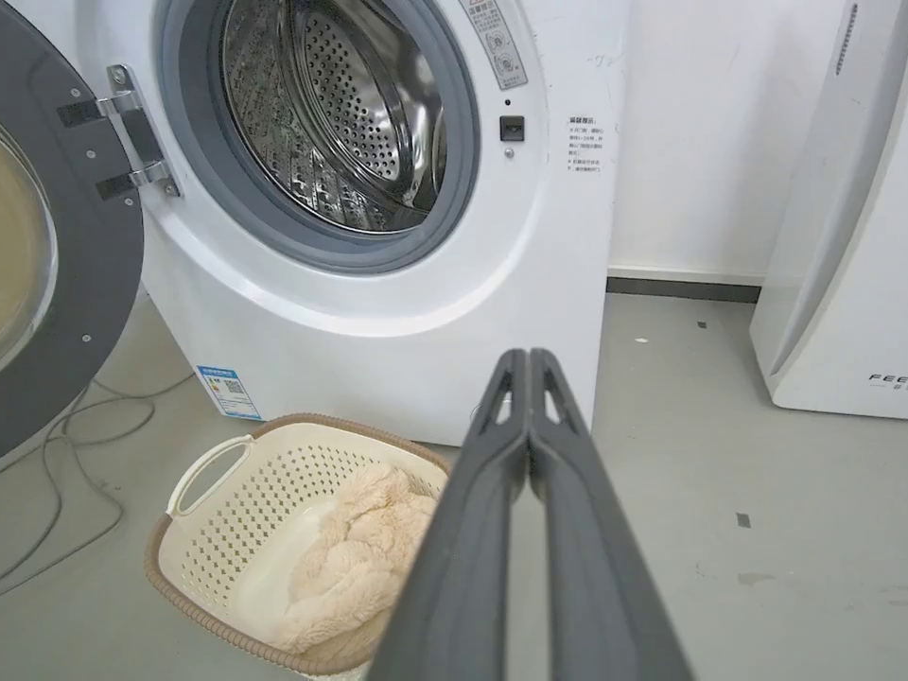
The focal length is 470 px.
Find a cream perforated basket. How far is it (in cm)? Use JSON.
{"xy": [229, 542], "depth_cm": 55.8}
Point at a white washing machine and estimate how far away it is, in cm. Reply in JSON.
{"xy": [346, 152], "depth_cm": 81.8}
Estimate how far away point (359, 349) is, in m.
0.614
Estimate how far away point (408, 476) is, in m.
0.559
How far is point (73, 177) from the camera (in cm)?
43.5
